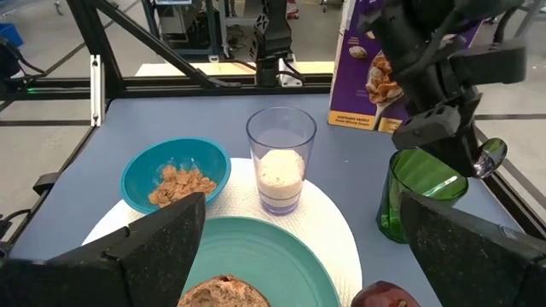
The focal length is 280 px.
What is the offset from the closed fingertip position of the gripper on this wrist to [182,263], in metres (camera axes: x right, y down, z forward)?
(-0.039, 0.016, -0.023)

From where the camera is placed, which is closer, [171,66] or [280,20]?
[280,20]

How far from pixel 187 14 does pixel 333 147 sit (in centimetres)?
281.4

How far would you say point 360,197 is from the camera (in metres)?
0.441

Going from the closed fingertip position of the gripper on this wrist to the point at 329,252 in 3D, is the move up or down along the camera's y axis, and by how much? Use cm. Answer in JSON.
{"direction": "down", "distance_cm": 11.3}

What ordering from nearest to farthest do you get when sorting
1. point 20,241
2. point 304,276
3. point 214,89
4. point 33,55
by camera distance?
1. point 304,276
2. point 20,241
3. point 214,89
4. point 33,55

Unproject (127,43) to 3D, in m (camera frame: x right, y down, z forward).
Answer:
(-1.554, -1.182, 2.894)

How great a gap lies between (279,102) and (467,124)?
0.416 m

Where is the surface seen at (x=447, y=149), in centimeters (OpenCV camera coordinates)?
(18.8, -0.5, 29.8)

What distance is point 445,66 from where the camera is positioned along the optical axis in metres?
0.278

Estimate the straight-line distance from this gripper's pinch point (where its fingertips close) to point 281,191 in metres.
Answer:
0.255

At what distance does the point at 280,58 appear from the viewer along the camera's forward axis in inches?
24.89

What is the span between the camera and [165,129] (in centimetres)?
56.6

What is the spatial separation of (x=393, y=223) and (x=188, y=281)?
0.273 metres

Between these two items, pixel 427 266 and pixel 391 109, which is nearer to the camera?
pixel 427 266

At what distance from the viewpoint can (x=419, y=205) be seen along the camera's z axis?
0.302 ft

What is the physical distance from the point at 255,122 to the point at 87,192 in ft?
1.018

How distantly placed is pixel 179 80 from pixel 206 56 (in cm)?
241.8

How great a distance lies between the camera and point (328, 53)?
9.548ft

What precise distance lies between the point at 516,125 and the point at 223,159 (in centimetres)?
238.8

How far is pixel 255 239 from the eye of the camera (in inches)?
14.19

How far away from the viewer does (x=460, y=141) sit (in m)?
0.286

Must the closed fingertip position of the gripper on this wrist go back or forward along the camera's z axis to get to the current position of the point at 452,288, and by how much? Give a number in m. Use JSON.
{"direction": "back", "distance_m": 0.031}

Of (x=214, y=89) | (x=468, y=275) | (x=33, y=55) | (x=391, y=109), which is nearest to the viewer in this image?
(x=468, y=275)

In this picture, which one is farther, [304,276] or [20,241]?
[20,241]

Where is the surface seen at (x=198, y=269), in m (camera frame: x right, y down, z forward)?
(-0.094, 0.142, 0.338)

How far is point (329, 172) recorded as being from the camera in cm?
48.0
